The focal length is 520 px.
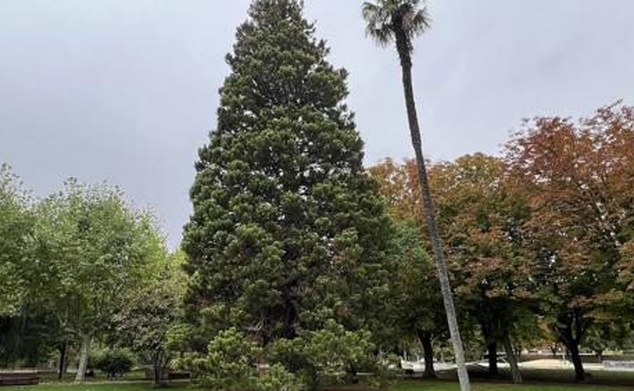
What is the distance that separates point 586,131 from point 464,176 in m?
6.69

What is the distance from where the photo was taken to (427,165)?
2927 cm

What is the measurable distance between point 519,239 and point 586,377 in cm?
931

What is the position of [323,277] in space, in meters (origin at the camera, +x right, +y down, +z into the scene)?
(0.23, 2.86, 18.21)

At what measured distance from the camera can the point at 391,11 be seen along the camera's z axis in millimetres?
13502

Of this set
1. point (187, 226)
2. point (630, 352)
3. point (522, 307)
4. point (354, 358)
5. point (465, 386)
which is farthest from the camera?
point (630, 352)

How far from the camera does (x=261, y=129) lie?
2119 cm

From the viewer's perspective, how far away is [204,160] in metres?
21.6

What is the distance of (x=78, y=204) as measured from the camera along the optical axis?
29417mm

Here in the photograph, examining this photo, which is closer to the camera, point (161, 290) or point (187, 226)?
point (187, 226)

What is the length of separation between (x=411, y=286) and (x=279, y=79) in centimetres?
1169

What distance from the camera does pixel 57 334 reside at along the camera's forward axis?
35.9 meters

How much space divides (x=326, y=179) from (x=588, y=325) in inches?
667

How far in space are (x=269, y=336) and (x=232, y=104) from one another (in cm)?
945

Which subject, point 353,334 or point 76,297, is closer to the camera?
point 353,334

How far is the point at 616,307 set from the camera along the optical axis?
21.2m

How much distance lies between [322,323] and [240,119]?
29.7 ft

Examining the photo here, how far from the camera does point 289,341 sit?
689 inches

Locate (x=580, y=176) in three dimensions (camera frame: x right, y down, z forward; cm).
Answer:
(1087, -79, 2170)

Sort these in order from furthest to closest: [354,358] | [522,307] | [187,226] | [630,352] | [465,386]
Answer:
[630,352]
[522,307]
[187,226]
[354,358]
[465,386]

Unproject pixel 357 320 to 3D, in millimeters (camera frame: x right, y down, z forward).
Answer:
(1433, 4495, 18880)

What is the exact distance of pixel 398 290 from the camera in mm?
24514

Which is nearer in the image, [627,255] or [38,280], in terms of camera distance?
[627,255]
